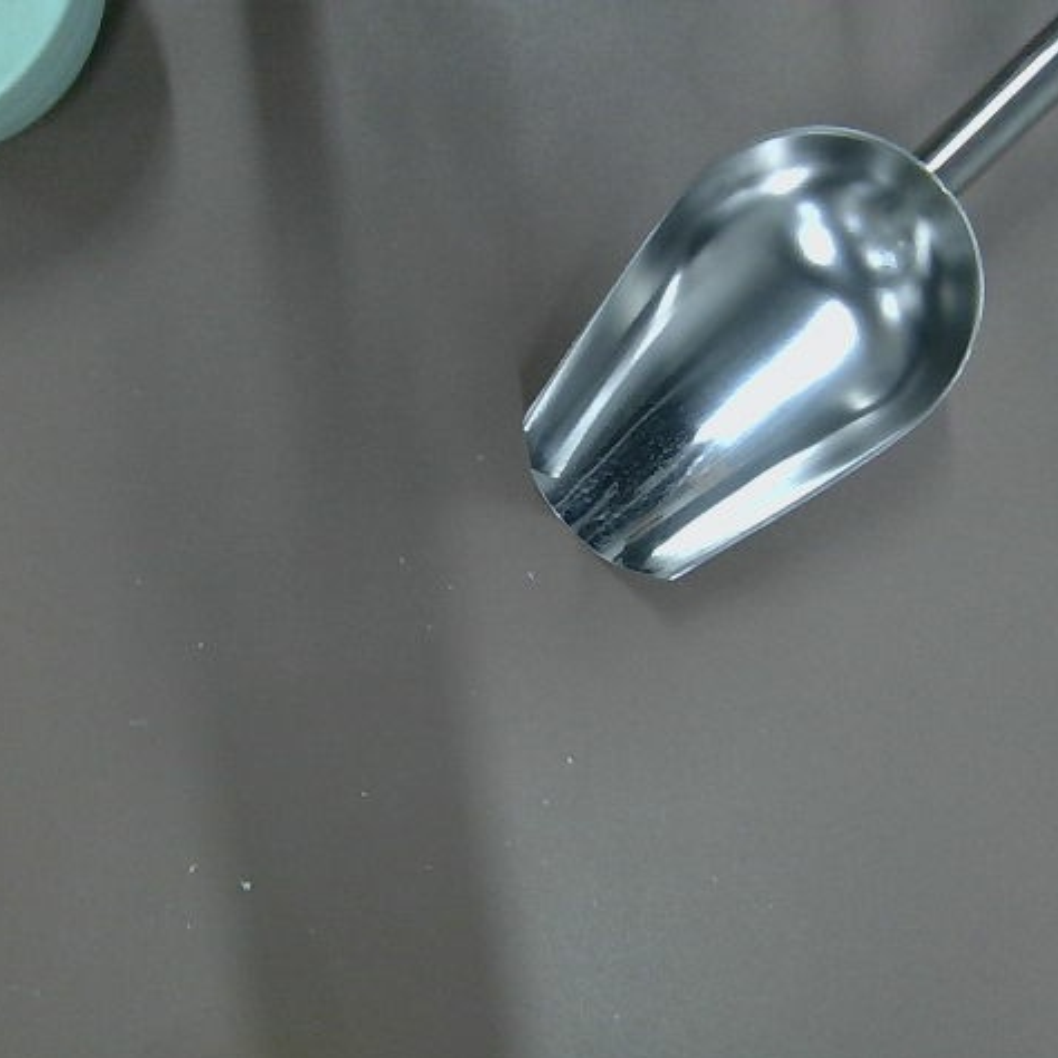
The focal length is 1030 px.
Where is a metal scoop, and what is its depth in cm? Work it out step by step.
Position in the image: (786, 324)
Edge pixels: (732, 154), (967, 349)
Size in pixels = sqrt((967 - 732)**2 + (349 - 154)**2) = 305 px
Real size ~ 8.9 cm
Distance from the camera = focal length * real size / size in pixels = 1030 * 8.9 / 305 = 30.1 cm
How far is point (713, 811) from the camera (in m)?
0.34
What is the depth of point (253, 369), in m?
0.35
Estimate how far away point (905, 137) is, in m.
0.34
